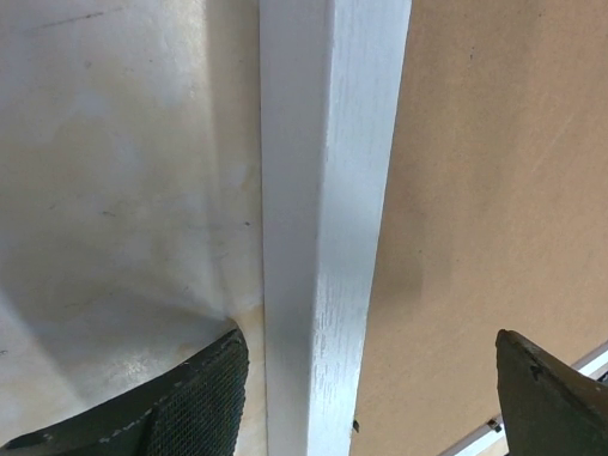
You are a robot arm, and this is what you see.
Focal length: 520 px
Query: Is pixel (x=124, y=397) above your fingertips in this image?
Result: No.
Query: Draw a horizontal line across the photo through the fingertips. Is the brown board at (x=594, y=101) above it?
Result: Yes.
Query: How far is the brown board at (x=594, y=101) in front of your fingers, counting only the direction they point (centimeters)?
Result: Estimated 9.9 centimetres.
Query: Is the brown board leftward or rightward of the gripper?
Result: It's right for the brown board.
